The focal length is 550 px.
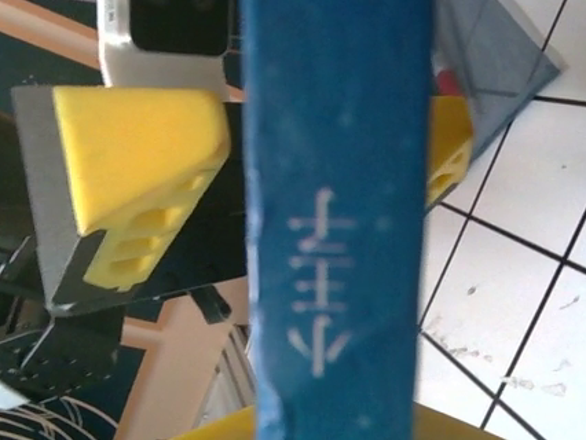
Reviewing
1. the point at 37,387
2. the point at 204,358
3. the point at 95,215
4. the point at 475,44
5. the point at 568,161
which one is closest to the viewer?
the point at 95,215

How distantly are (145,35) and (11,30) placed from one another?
1.749ft

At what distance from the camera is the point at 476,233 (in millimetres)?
410

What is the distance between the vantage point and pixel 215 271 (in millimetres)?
195

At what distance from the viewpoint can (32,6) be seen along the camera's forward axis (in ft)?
2.053

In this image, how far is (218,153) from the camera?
4.56 inches

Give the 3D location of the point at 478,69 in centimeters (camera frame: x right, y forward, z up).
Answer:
(15.9, 46.0, 13.0)

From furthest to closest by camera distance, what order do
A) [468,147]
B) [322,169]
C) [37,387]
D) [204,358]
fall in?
[204,358] → [37,387] → [468,147] → [322,169]

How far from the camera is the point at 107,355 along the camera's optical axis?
283 mm

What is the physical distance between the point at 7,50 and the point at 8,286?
476 millimetres

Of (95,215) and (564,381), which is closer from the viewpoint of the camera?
(95,215)

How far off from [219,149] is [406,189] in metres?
0.077

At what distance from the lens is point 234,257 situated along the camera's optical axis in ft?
0.655

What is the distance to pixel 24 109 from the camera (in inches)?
5.14

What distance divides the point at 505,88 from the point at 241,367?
1.664 feet

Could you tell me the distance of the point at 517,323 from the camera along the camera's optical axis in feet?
1.152

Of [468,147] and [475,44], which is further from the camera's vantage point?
[475,44]

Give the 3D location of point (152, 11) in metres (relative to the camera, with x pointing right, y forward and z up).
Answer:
(-0.049, 0.191, 0.073)

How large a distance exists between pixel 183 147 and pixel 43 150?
3.6 centimetres

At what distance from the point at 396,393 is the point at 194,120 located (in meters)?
0.084

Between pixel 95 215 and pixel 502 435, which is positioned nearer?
pixel 95 215

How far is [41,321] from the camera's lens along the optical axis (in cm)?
27.1

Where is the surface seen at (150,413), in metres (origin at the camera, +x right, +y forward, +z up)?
(-0.214, 0.822, -0.291)
